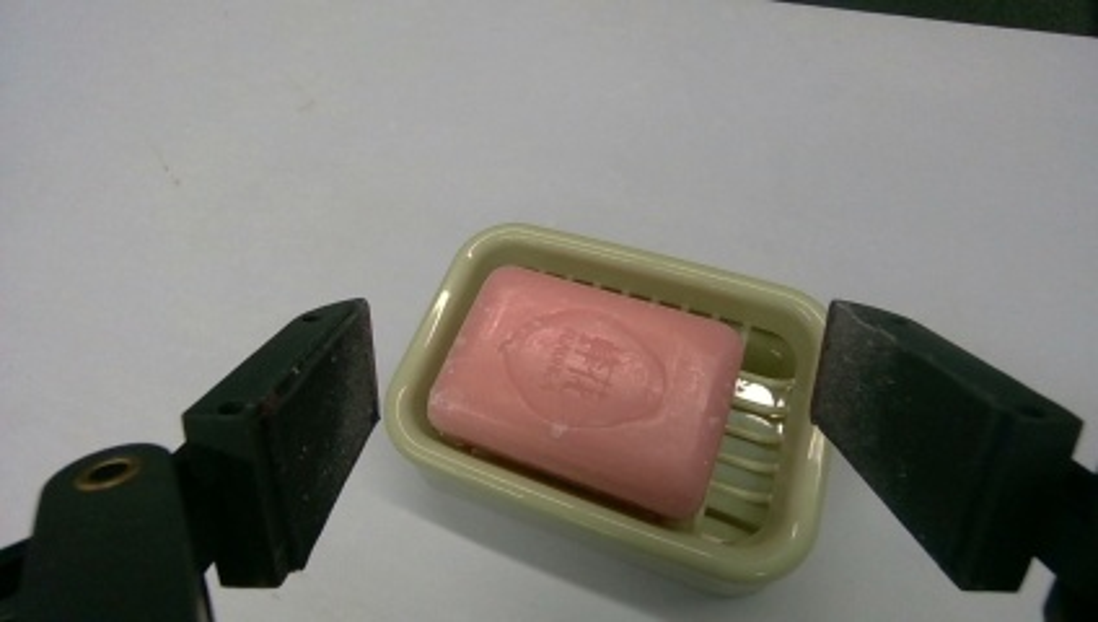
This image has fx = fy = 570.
Q: camera frame: the location of the soap dish at (726,550) relative to the pink soap bar at (583,384), as left/right, up/down, forward/back distances? Answer in inches. Count right and down and forward as positive. Answer in JSON.
A: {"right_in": 1.3, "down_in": 1.5, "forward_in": -0.4}
Q: Quick check: is the pink soap bar less than 1.1 inches wide? Answer in JSON.
A: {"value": false}
